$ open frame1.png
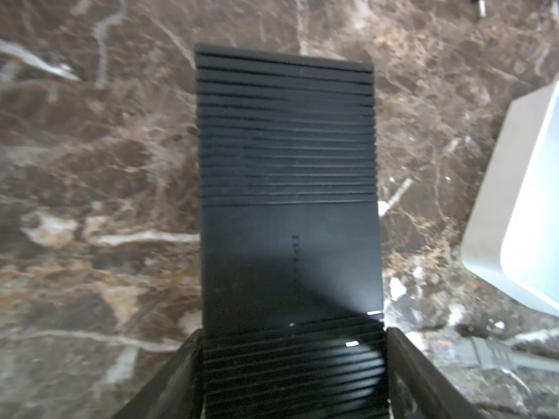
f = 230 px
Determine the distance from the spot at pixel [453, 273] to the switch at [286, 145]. Roughly 11.5 cm.
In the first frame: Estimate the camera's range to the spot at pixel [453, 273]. Roughly 12.3 cm.
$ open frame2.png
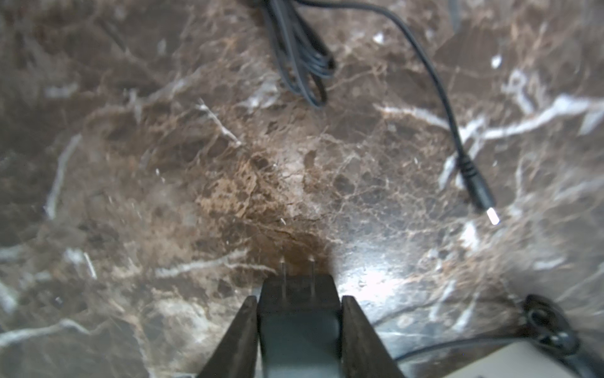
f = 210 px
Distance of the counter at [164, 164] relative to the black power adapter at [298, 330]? Roughly 9.0 cm.
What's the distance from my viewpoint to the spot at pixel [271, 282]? Roughly 10.1 cm.
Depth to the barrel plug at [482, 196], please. Roughly 10.2 cm.
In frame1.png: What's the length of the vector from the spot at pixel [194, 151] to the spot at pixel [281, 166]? Roughly 4.4 cm.
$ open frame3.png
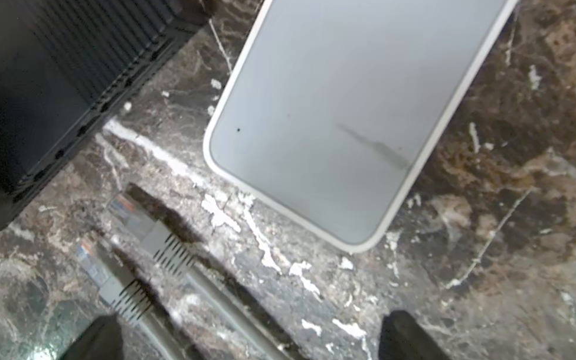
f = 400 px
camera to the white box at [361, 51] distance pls Roughly 12.6 cm.
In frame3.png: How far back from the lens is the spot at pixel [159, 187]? Roughly 17.1 cm.
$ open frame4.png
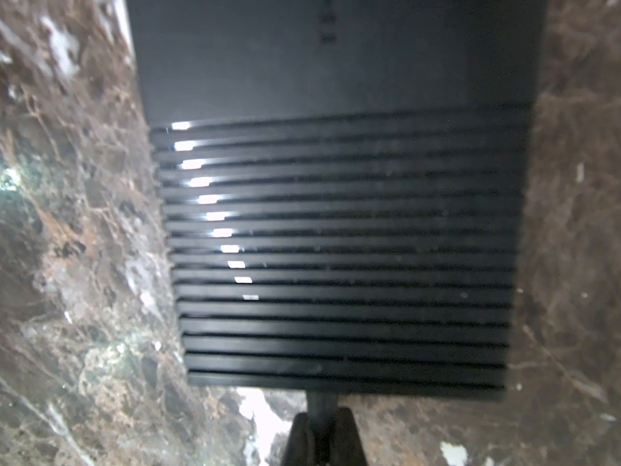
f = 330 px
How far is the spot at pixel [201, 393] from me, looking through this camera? Roughly 11.1 cm.
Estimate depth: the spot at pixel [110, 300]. Roughly 10.7 cm.
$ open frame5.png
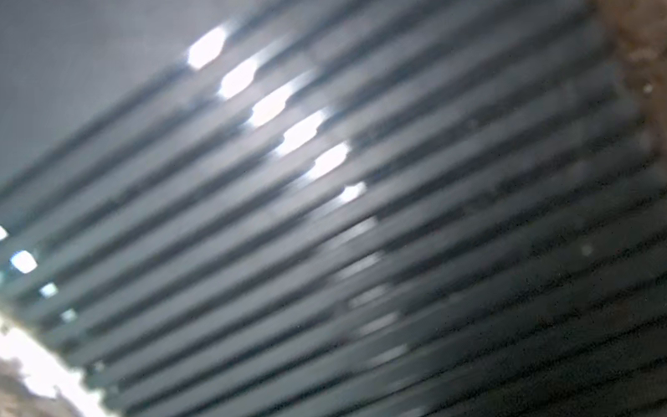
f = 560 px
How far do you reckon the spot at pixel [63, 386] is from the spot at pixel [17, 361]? Roughly 0.8 cm.
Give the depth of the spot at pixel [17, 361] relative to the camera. Roughly 12.0 cm.
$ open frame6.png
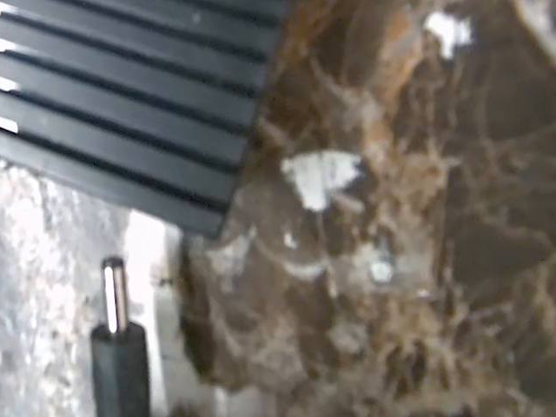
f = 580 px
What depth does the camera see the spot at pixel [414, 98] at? Roughly 8.9 cm.
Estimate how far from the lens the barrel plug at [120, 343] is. Roughly 7.9 cm.
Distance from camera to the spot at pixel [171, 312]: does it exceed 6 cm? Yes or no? Yes.
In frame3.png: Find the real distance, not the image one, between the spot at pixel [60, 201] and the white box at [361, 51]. Roughly 14.8 cm.
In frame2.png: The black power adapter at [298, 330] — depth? Roughly 8.1 cm.
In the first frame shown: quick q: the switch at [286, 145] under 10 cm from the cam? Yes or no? Yes.
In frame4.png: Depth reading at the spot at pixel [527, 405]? Roughly 9.1 cm.
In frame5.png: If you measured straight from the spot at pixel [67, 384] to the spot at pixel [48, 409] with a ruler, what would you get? Roughly 0.8 cm.
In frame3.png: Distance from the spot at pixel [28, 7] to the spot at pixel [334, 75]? Roughly 11.4 cm.
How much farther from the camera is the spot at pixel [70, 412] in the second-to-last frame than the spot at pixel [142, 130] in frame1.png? 2.2 cm.
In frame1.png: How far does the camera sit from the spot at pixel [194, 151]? Roughly 10.3 cm.
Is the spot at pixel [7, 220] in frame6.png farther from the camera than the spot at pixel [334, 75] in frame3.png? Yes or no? No.
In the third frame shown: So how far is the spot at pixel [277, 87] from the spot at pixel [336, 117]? Roughly 2.2 cm.
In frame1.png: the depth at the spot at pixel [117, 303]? Roughly 9.6 cm.
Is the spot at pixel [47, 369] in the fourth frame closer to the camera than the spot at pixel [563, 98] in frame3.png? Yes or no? Yes.
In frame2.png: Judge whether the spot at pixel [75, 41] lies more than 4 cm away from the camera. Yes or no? Yes.
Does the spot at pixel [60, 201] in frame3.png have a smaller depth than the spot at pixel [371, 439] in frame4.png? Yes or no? No.
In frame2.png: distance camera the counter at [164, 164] Roughly 9.9 cm.
